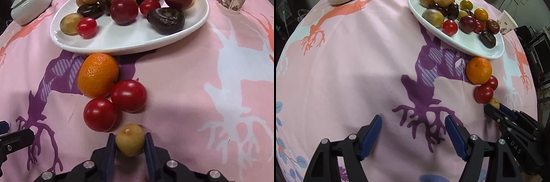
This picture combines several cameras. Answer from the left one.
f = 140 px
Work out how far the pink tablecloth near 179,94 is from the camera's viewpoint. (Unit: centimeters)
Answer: 13.7
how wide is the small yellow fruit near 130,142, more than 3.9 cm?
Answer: No.
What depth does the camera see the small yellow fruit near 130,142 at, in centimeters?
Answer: 10.7
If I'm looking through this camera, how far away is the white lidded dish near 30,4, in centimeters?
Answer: 24.2
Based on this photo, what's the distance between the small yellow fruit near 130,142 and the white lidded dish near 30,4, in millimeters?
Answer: 422
